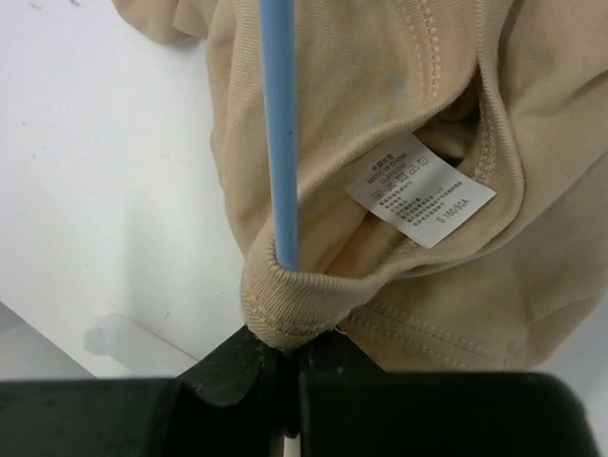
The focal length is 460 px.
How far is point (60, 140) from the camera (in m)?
0.34
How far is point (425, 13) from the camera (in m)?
0.12
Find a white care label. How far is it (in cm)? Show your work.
Location: (414, 190)
Opposite edges: (375, 162), (462, 222)
Span in pixels = √((462 - 375)² + (222 - 162)²) = 106 px
Real span ≈ 3.1 cm
Depth = focal length × real span / span in pixels = 460 × 3.1 / 106 = 13.5 cm
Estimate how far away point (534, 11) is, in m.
0.13
